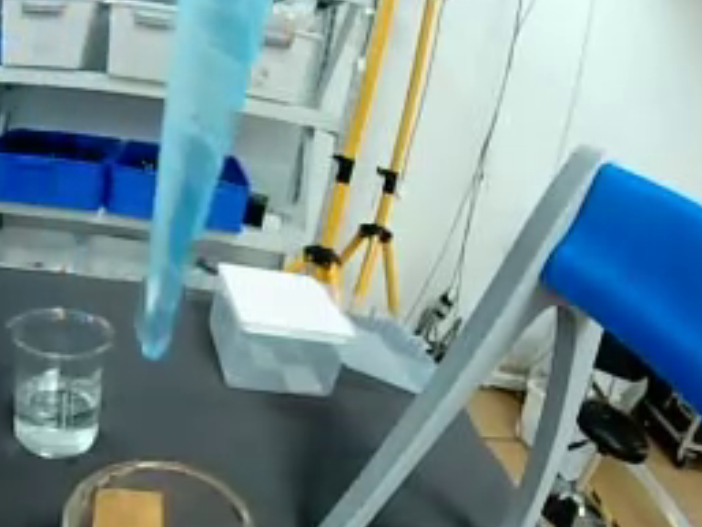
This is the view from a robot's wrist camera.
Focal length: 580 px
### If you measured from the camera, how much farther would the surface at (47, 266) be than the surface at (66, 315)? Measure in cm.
145.0

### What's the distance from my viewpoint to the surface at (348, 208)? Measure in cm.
242.3

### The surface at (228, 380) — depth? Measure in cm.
47.5

